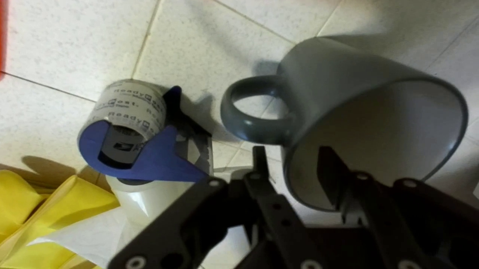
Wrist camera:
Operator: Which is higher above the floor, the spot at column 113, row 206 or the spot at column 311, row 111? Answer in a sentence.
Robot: The one that's higher is the spot at column 311, row 111.
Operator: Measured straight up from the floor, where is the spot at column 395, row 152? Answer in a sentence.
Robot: Measured up from the floor, the spot at column 395, row 152 is at 80 millimetres.
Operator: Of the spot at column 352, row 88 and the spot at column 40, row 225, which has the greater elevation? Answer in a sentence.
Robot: The one that's higher is the spot at column 352, row 88.
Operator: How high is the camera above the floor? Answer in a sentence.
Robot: The lens's height over the floor is 193 millimetres.
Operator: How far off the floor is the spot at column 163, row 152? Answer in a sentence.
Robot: Relative to the floor, the height of the spot at column 163, row 152 is 56 millimetres.
